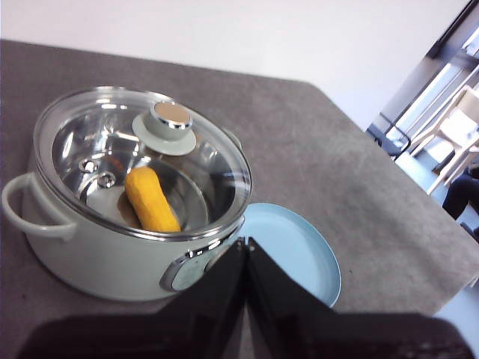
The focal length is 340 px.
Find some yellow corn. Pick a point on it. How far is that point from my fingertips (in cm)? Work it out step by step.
Where the fingertips would meet: pixel (244, 248), depth ≈ 13.3 cm
Yellow corn: pixel (145, 194), depth ≈ 39.8 cm
Forward = object depth - fingertip depth = 39.8 - 13.3 = 26.5 cm
Right of the fingertips ≈ -11.6 cm
Down from the fingertips ≈ -0.9 cm
Total distance = √(forward² + right² + down²) = √(26.5² + (-11.6)² + (-0.9)²) = 28.9 cm
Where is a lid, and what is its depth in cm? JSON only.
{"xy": [99, 132], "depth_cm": 42.5}
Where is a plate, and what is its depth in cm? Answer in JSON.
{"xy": [295, 244], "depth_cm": 57.0}
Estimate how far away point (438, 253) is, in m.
0.76
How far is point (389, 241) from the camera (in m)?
0.71
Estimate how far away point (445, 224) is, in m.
0.87
